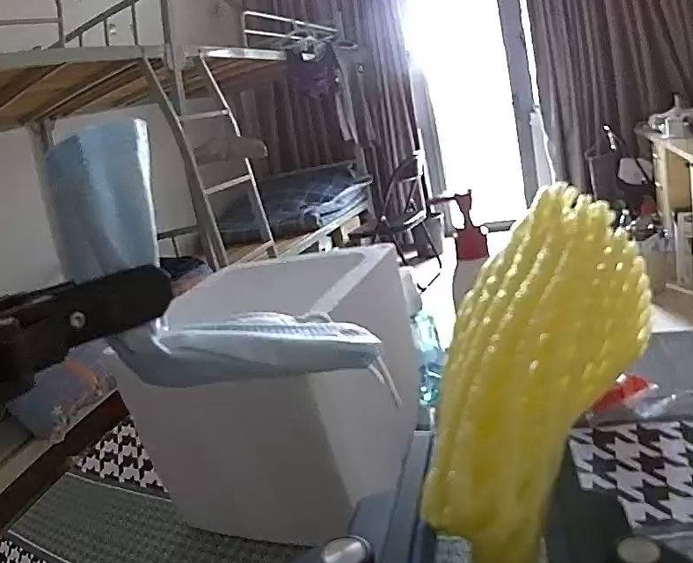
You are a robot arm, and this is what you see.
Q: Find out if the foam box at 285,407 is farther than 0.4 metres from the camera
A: no
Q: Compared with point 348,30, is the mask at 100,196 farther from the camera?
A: no
